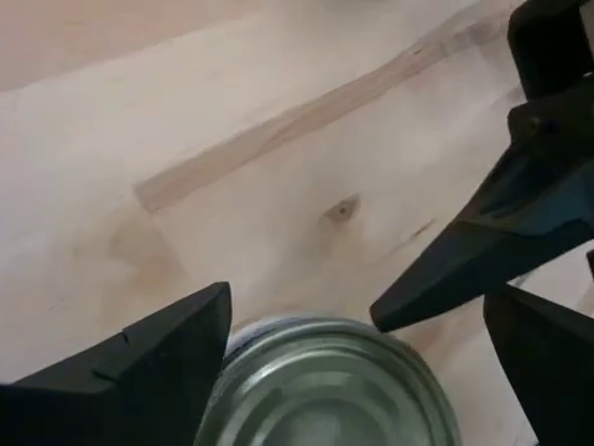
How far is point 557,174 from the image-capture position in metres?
0.104

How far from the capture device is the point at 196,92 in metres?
0.157

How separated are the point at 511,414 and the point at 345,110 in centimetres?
16.4

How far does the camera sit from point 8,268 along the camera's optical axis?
0.414 ft

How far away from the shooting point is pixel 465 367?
18.0cm

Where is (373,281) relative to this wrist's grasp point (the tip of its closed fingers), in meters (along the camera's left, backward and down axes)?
(-0.015, -0.062, 0.005)

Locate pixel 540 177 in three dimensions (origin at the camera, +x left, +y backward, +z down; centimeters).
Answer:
(-6.8, -10.6, -1.3)

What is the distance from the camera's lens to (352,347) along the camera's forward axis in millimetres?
120

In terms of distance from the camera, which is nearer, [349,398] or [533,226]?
[533,226]

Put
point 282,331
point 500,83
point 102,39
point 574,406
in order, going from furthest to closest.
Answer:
1. point 500,83
2. point 102,39
3. point 282,331
4. point 574,406

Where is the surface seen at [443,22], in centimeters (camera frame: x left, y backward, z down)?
(-8.1, -21.5, -11.0)

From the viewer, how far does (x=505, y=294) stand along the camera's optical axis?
9.4cm

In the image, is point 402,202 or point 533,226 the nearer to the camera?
point 533,226

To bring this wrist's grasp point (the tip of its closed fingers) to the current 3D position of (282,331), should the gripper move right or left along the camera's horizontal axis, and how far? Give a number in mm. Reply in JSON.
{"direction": "left", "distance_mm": 22}

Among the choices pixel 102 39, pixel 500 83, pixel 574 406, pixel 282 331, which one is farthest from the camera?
pixel 500 83

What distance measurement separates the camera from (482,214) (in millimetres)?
104

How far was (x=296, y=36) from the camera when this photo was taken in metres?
0.178

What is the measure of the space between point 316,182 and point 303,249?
0.029m

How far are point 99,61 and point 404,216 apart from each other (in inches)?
5.33

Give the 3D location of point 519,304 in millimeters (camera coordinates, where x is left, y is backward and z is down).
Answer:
(-51, -88, 19)

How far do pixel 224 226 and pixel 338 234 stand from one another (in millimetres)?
47

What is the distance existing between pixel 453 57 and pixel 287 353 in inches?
7.19

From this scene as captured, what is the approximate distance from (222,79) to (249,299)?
8.7 centimetres

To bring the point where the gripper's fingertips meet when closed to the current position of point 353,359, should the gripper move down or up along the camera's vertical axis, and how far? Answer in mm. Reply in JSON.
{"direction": "down", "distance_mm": 21}

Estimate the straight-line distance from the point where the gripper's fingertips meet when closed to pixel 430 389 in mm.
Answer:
41

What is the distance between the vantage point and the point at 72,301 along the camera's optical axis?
13.0 centimetres

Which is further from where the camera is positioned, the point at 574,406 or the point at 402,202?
the point at 402,202
